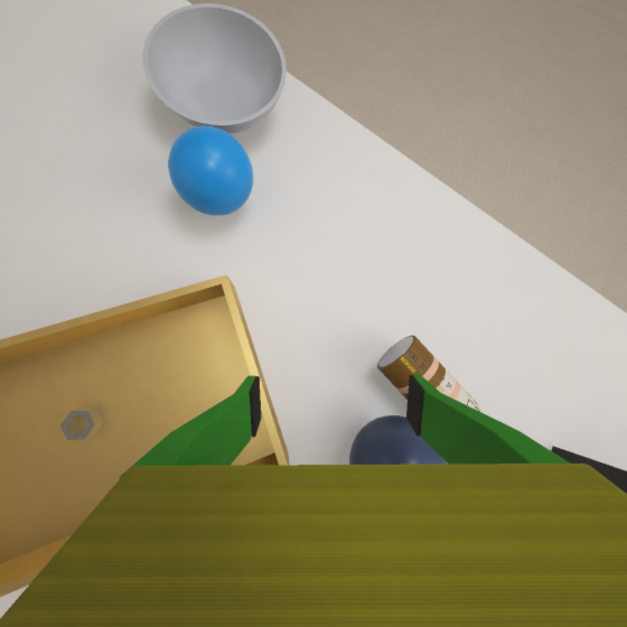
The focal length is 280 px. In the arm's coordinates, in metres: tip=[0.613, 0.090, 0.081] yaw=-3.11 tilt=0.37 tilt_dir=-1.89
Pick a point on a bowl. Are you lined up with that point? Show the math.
Bowl: at (215, 66)
Spot straight below the gripper: (318, 384)
Error right in the image: about -0.077 m
Error up in the image: about 0.238 m
Image right, in the arm's axes = (cos(yaw), sin(yaw)) = (cos(-3.11), sin(-3.11)) = (-1.000, -0.032)
Image up, in the arm's axes = (-sin(yaw), cos(yaw)) = (0.032, -1.000)
Move = error right * image right + error up * image up = -0.077 * (-1.000, -0.032) + 0.238 * (0.032, -1.000) = (0.085, -0.236) m
New position = tip + move = (0.613, 0.090) + (0.085, -0.236) = (0.698, -0.146) m
Length of the move = sqrt(0.085^2 + (-0.236)^2) = 0.251 m
Lined up (within 0.02 m)? 0.251 >= 0.02, so no
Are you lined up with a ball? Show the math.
Ball: at (211, 170)
Spot straight below the gripper: (318, 384)
Error right in the image: about -0.066 m
Error up in the image: about 0.124 m
Image right, in the arm's axes = (cos(yaw), sin(yaw)) = (cos(-3.11), sin(-3.11)) = (-1.000, -0.032)
Image up, in the arm's axes = (-sin(yaw), cos(yaw)) = (0.032, -1.000)
Move = error right * image right + error up * image up = -0.066 * (-1.000, -0.032) + 0.124 * (0.032, -1.000) = (0.070, -0.122) m
New position = tip + move = (0.613, 0.090) + (0.070, -0.122) = (0.683, -0.032) m
Length of the move = sqrt(0.070^2 + (-0.122)^2) = 0.141 m
Lined up (within 0.02 m)? 0.141 >= 0.02, so no
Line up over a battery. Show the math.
Battery: at (420, 363)
Spot straight below the gripper: (318, 384)
Error right in the image: about 0.059 m
Error up in the image: about 0.015 m
Image right, in the arm's axes = (cos(yaw), sin(yaw)) = (cos(-3.11), sin(-3.11)) = (-1.000, -0.032)
Image up, in the arm's axes = (-sin(yaw), cos(yaw)) = (0.032, -1.000)
Move = error right * image right + error up * image up = 0.059 * (-1.000, -0.032) + 0.015 * (0.032, -1.000) = (-0.059, -0.017) m
New position = tip + move = (0.613, 0.090) + (-0.059, -0.017) = (0.554, 0.073) m
Length of the move = sqrt((-0.059)^2 + (-0.017)^2) = 0.061 m
Lined up to begin with (within 0.02 m)? 0.061 >= 0.02, so no
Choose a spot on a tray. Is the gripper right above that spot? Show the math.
Tray: at (134, 399)
Spot straight below the gripper: (318, 384)
Error right in the image: about -0.117 m
Error up in the image: about -0.005 m
Image right, in the arm's axes = (cos(yaw), sin(yaw)) = (cos(-3.11), sin(-3.11)) = (-1.000, -0.032)
Image up, in the arm's axes = (-sin(yaw), cos(yaw)) = (0.032, -1.000)
Move = error right * image right + error up * image up = -0.117 * (-1.000, -0.032) + (-0.005) * (0.032, -1.000) = (0.117, 0.009) m
New position = tip + move = (0.613, 0.090) + (0.117, 0.009) = (0.730, 0.099) m
Length of the move = sqrt(0.117^2 + 0.009^2) = 0.117 m
Lined up (within 0.02 m)? 0.117 >= 0.02, so no
